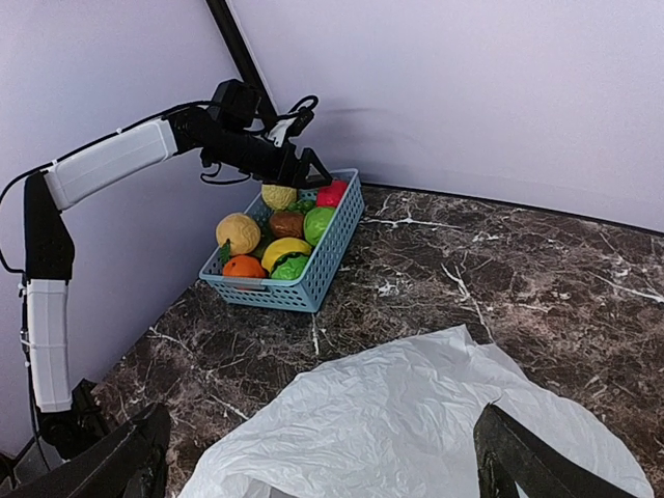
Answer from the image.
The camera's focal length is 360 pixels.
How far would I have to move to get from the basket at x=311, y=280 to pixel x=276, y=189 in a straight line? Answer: about 248 millimetres
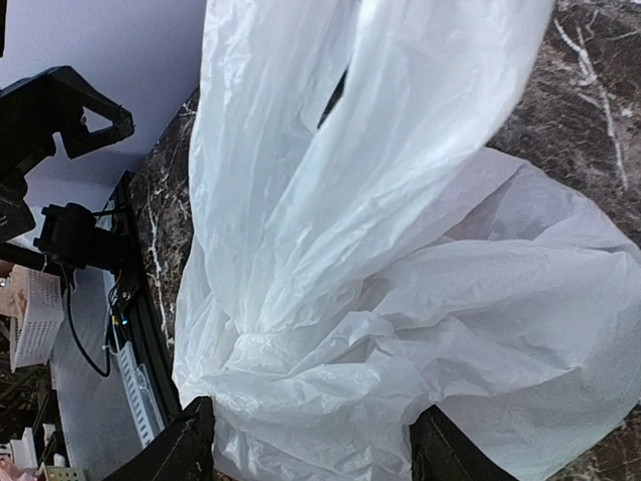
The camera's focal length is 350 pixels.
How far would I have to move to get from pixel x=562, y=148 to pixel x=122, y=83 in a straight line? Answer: about 642 millimetres
